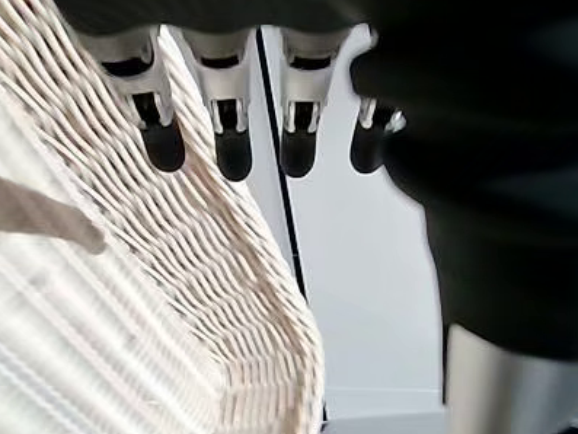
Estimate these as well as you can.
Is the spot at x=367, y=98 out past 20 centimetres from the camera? No
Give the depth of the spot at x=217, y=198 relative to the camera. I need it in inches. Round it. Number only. 9
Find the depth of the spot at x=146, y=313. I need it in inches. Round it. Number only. 9
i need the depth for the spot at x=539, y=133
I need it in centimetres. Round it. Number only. 6
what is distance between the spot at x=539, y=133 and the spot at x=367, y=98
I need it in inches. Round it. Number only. 1
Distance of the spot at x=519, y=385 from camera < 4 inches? Yes
